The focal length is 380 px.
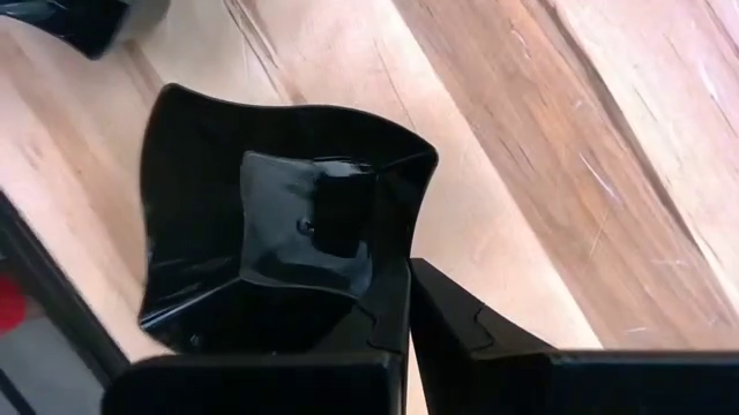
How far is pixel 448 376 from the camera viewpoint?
6.7 centimetres

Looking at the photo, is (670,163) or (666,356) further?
(670,163)

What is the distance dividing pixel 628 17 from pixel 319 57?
0.10m

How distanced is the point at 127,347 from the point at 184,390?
170 mm

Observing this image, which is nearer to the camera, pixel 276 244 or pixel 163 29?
pixel 276 244

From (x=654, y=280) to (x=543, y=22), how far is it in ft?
0.32

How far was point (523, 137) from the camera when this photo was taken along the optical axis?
12.9 centimetres

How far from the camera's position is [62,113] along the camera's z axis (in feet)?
0.51

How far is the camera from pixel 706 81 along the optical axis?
0.12 metres

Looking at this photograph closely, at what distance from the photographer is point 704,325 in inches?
5.17

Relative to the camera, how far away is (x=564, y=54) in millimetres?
123

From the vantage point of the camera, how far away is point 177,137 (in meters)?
0.11

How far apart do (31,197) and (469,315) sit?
0.641 ft

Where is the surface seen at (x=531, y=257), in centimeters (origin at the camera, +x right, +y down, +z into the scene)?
(5.6, 1.8, 13.6)

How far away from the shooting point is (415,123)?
134 mm

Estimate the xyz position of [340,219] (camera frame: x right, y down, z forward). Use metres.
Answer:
(-0.010, 0.003, 0.107)

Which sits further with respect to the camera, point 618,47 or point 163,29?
point 163,29

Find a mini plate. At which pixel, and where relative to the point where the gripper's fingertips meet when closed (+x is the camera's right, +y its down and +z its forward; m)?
[278,219], offset (-0.039, -0.015, -0.001)
